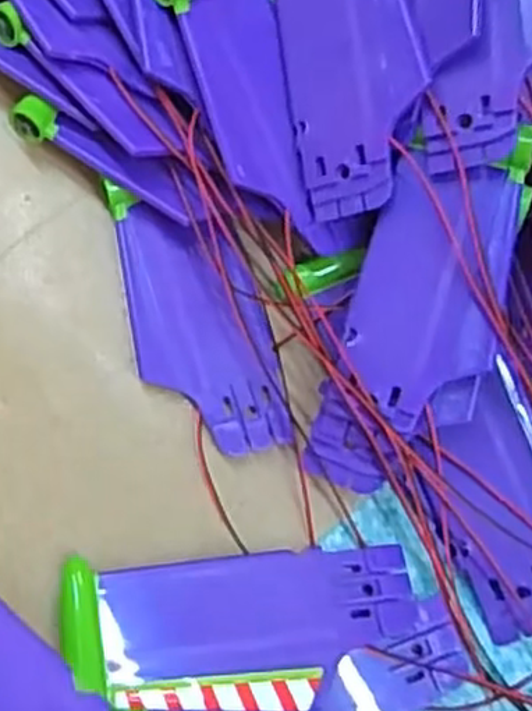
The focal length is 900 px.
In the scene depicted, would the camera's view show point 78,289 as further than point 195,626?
Yes

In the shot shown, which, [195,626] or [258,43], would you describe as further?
[258,43]

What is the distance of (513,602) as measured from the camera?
0.799 ft

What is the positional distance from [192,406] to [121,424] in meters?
0.021

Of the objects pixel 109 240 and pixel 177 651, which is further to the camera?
pixel 109 240

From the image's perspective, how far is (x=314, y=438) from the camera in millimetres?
245

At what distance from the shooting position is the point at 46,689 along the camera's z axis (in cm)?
14.1

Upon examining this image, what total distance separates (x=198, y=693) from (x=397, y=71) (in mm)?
165

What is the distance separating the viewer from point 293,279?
10.12 inches

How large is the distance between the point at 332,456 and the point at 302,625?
0.142ft

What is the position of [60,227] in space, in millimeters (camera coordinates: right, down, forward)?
(-62, -38, 265)

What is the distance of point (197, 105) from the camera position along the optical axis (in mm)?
243

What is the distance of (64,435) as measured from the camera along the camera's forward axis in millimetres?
251

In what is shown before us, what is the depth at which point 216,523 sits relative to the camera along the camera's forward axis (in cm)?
24.8

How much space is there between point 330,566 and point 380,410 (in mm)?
43

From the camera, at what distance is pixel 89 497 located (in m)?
0.247

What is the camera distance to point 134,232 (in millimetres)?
259

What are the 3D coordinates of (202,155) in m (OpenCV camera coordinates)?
(-0.018, -0.056, 0.247)

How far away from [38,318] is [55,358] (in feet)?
0.044

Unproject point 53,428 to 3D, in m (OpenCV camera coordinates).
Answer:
(-0.060, 0.021, 0.251)

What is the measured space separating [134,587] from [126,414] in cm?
4.7
